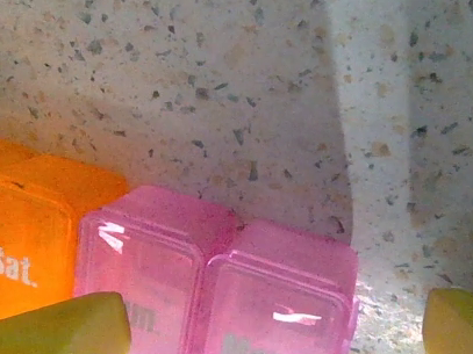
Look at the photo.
In image terms, is the containers seen at column 207, row 296 left of the end effector? (Y/N) Y.
